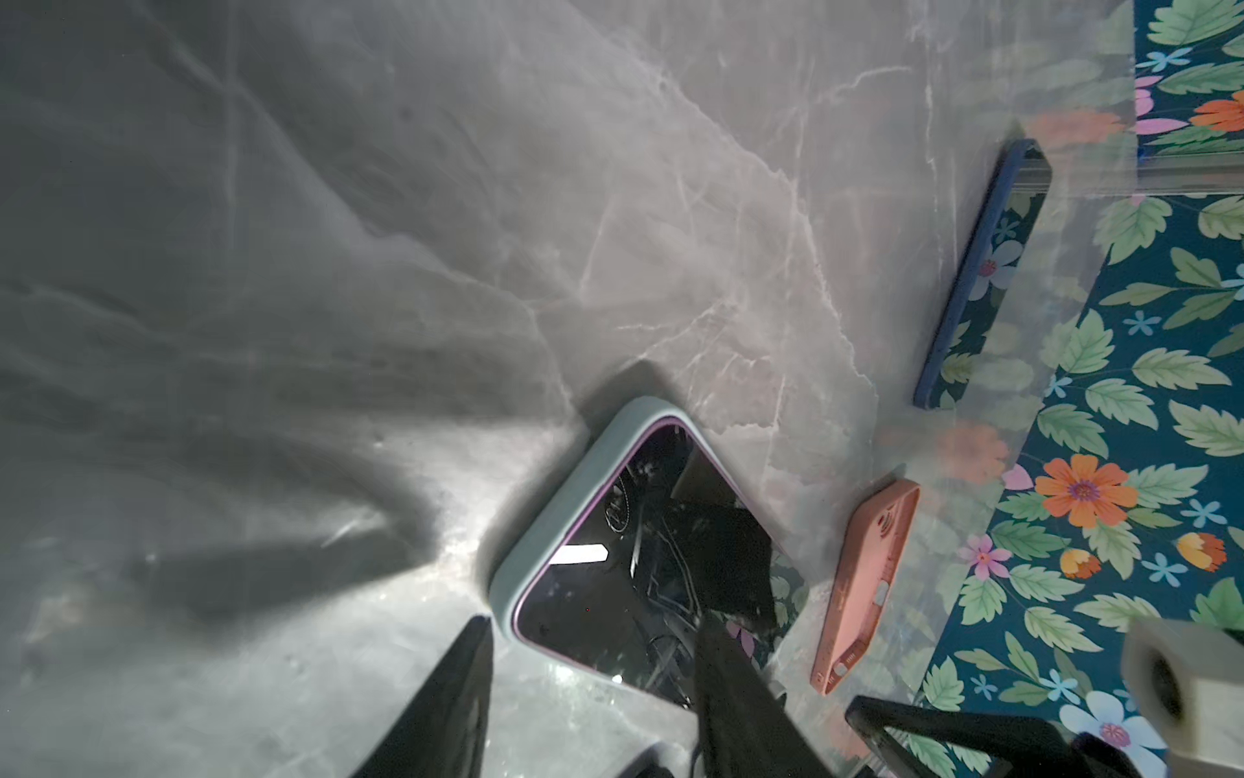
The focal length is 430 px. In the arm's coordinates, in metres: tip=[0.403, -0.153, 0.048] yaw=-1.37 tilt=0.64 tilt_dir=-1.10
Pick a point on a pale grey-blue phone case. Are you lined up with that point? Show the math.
Pale grey-blue phone case: pixel (538, 532)
Going straight down, the gripper lands at: (541, 581)
Gap right in the picture ≈ 0.002 m
Gap up in the picture ≈ 0.009 m
Picture right, in the arm's axes = (cos(yaw), sin(yaw)) = (cos(-1.37), sin(-1.37)) = (0.199, -0.980)
Picture up, in the arm's axes = (-sin(yaw), cos(yaw)) = (0.980, 0.199)
Move = gap right × picture right + gap up × picture up = 0.002 × (0.199, -0.980) + 0.009 × (0.980, 0.199) = (0.009, 0.000) m
Goal = tip + move = (0.403, -0.153) + (0.009, 0.000) = (0.412, -0.153) m
Distance to move = √(0.009² + 0.000²) = 0.009 m
Lined up (within 0.02 m)? 0.009 < 0.02, so yes
